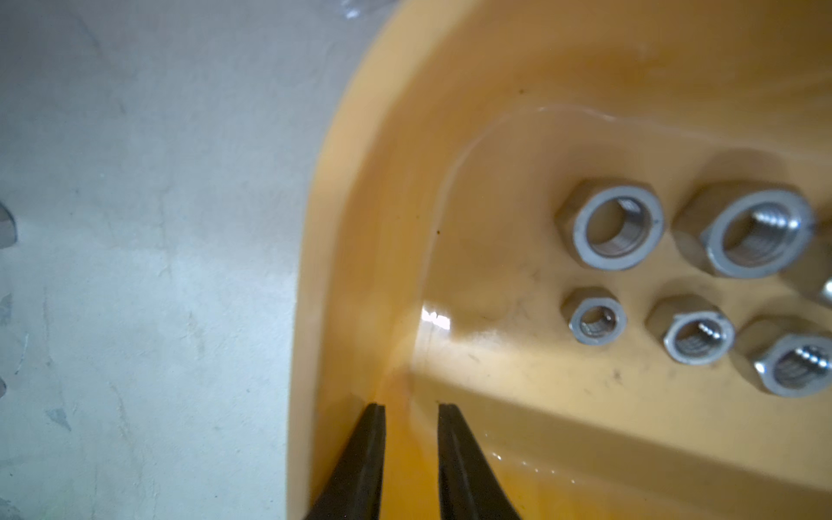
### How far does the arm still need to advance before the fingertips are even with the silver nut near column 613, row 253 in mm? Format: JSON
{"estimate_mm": 19}

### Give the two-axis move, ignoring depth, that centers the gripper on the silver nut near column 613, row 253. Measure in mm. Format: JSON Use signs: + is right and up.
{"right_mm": 62, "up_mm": 49}

